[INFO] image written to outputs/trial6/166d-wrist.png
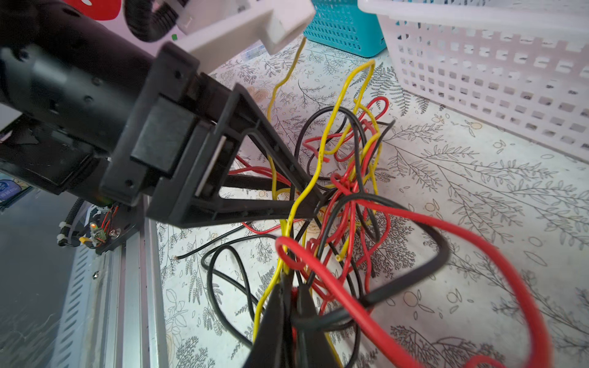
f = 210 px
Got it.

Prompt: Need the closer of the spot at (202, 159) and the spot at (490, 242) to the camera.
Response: spot at (202, 159)

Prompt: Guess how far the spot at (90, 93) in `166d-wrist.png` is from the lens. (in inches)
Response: 3.8

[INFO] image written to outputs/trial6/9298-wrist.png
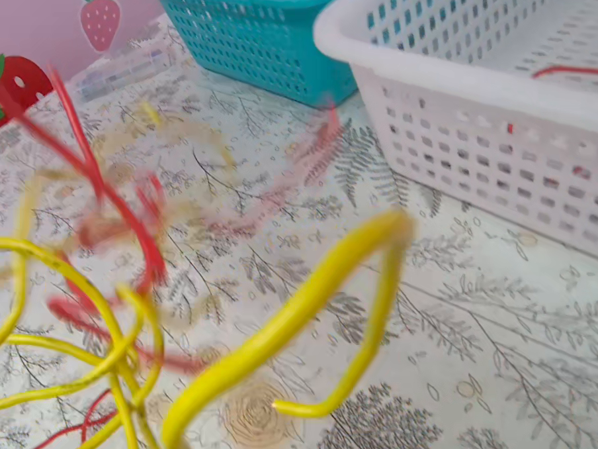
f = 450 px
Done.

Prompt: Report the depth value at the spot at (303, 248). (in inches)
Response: 12.2

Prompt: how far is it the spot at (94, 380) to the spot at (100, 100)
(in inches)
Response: 14.2

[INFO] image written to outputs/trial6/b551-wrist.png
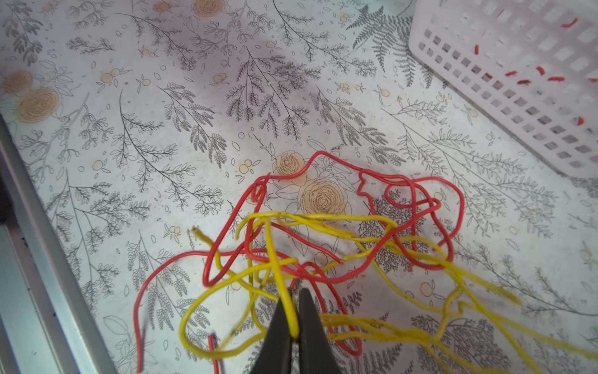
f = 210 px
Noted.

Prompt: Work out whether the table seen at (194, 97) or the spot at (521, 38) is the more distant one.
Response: table seen at (194, 97)

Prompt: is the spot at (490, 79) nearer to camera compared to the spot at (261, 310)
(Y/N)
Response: N.

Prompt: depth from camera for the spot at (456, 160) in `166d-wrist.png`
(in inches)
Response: 7.4

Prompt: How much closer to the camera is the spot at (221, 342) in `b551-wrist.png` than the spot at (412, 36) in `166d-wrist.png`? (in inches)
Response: 1.3

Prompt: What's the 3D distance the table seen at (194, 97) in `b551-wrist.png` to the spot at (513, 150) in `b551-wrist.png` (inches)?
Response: 12.2

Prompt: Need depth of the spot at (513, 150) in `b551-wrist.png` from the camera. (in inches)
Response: 7.7

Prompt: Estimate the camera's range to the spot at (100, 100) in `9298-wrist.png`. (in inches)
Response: 19.8

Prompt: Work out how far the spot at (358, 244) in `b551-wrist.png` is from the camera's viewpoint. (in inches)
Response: 6.6

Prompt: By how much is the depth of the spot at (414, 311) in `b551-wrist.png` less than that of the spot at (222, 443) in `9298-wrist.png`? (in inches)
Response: 2.9

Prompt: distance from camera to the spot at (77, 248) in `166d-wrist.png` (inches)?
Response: 12.5

